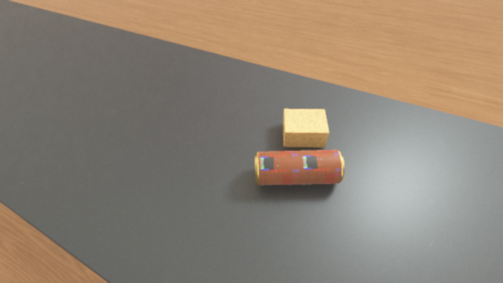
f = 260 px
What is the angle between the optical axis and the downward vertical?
about 42°
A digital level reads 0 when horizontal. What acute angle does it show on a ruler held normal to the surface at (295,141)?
about 0°
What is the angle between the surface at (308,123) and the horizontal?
about 0°
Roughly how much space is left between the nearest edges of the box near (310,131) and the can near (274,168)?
about 3.6 cm
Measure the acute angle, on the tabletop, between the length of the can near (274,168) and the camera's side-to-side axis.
about 0°
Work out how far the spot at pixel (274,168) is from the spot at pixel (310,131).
about 10.5 cm
